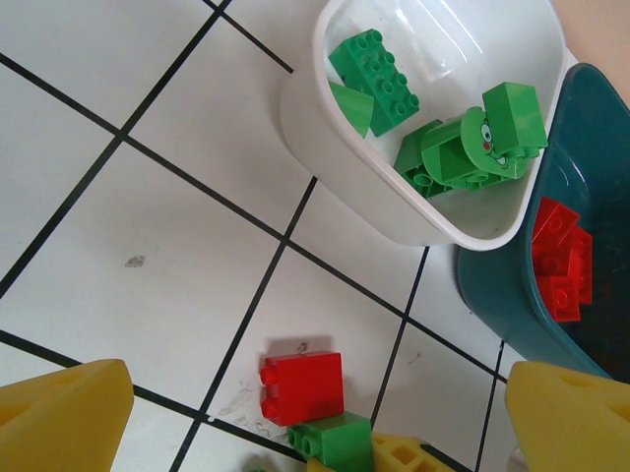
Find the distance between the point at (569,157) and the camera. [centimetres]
38.9 centimetres
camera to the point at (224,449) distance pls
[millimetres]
188 millimetres
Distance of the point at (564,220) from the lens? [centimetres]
32.1 centimetres
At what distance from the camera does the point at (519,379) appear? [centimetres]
8.9 centimetres
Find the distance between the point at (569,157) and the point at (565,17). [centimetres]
17.5 centimetres
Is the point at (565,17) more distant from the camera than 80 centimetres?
no
